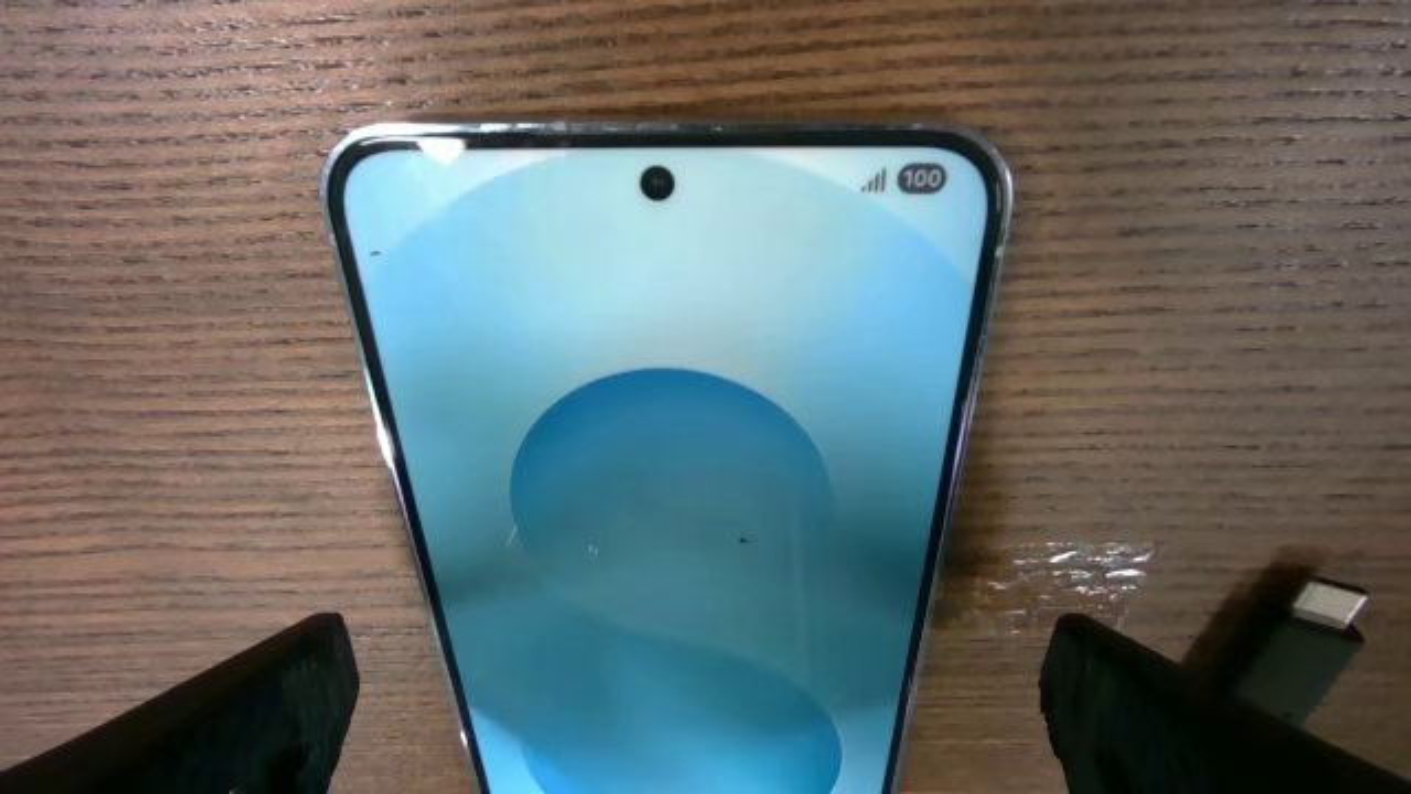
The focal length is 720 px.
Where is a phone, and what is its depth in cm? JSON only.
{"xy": [669, 305], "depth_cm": 7.9}
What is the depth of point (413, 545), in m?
0.099
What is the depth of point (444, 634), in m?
0.106
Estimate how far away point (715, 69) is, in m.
0.075
